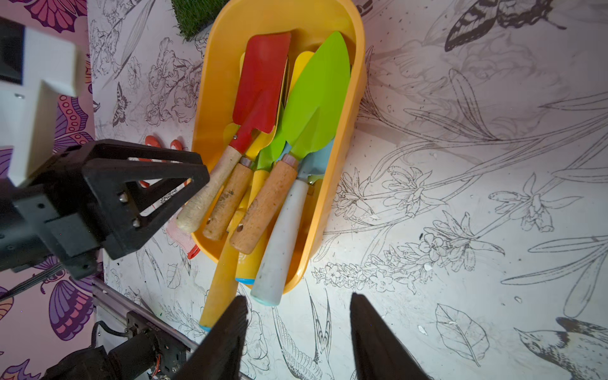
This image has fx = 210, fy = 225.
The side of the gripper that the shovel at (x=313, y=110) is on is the right.
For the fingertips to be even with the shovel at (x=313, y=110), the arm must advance 5.8 in.
